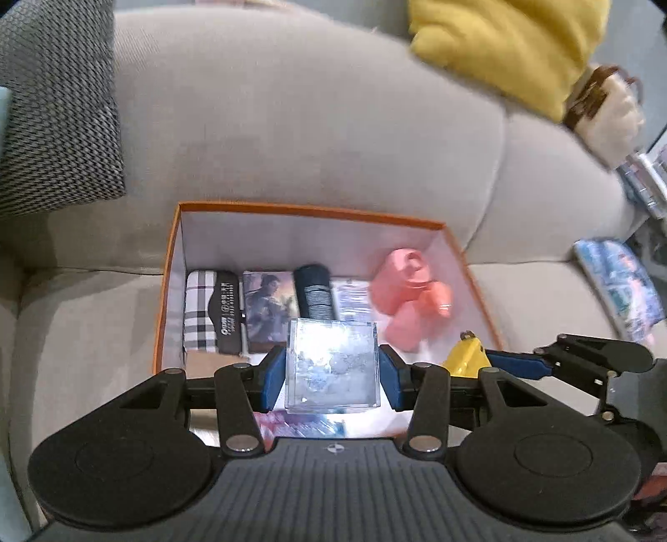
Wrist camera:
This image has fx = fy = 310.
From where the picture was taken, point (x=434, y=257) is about 36.3 cm away.
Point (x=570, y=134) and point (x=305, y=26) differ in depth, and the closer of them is point (x=305, y=26).
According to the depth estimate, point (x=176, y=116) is 25.6 cm from the camera.
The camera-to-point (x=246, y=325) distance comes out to 31.2 cm.
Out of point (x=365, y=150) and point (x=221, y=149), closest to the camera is point (x=221, y=149).
